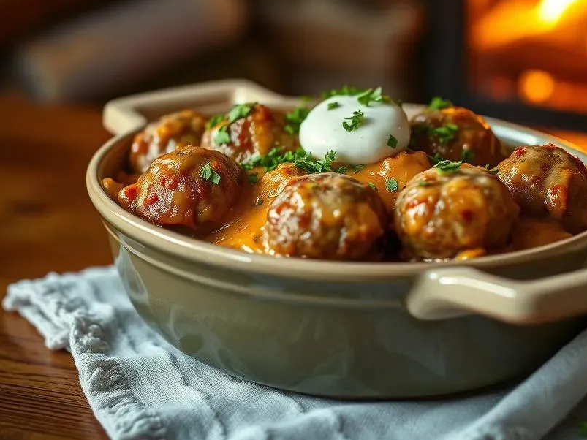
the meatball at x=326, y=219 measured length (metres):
0.048
